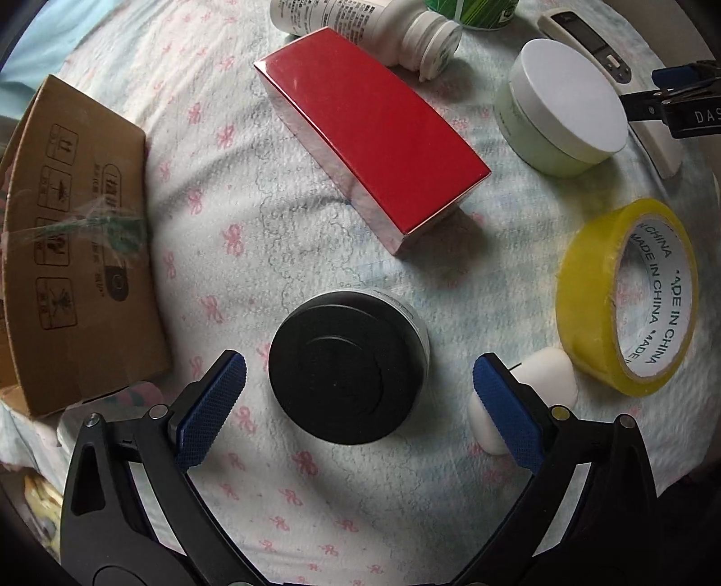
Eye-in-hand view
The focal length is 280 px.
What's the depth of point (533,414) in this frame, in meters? Approximately 0.069 m.
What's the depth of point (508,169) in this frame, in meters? Approximately 0.138 m.
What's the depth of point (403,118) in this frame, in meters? Approximately 0.088 m.
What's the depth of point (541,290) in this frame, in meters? Approximately 0.137 m.
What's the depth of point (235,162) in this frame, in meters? Approximately 0.151 m.
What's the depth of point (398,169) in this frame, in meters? Approximately 0.087 m.
